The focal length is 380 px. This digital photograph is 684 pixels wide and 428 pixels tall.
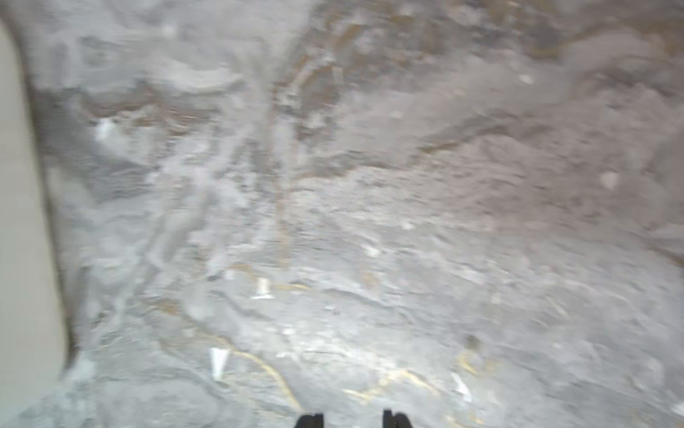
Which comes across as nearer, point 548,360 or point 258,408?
point 548,360

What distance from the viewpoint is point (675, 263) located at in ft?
0.437

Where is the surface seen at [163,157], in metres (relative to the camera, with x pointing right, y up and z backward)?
(-0.091, 0.027, -0.197)

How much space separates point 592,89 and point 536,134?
23 mm

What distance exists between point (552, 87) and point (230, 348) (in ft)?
0.610

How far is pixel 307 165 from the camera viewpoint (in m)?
0.173

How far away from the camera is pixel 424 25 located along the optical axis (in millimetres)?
150

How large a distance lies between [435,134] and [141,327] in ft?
0.611

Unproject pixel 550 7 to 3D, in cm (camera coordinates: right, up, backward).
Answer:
(7.7, 7.1, -13.6)

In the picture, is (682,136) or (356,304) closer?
(682,136)

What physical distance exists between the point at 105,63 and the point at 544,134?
21.2 centimetres

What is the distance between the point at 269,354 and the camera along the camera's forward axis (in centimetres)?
19.2

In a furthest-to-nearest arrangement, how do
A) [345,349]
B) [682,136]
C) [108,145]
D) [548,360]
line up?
1. [108,145]
2. [345,349]
3. [548,360]
4. [682,136]

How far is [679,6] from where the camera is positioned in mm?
124

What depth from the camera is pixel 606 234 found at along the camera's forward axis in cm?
13.9

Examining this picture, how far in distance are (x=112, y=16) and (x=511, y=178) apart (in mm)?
205

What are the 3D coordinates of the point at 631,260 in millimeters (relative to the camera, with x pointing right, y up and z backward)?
(109, -16, -138)

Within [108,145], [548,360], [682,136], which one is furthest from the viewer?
[108,145]

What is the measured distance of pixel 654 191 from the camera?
0.133 m

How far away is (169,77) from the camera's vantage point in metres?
0.190

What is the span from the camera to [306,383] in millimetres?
188

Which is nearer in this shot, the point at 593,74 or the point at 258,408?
the point at 593,74

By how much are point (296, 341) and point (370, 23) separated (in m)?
0.140
